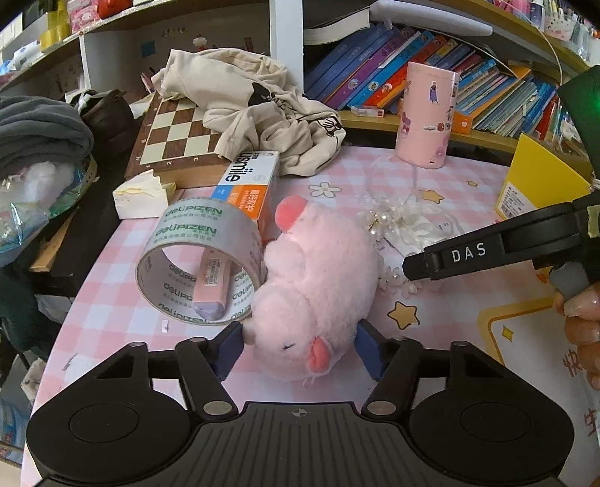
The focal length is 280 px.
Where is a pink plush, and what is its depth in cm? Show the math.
Location: (315, 295)
Opposite edges: (289, 380), (336, 212)
Size in the image = sqrt((336 - 289)**2 + (380 - 212)**2) = 174 px
Real size ~ 9.6 cm
Distance from the camera = focal length * real size / size in the image = 280 * 9.6 / 174 = 15.4 cm
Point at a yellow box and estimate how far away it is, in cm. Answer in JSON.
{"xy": [536, 185], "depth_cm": 23.2}
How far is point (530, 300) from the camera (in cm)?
20.6
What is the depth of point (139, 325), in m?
0.193
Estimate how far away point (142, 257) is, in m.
0.146
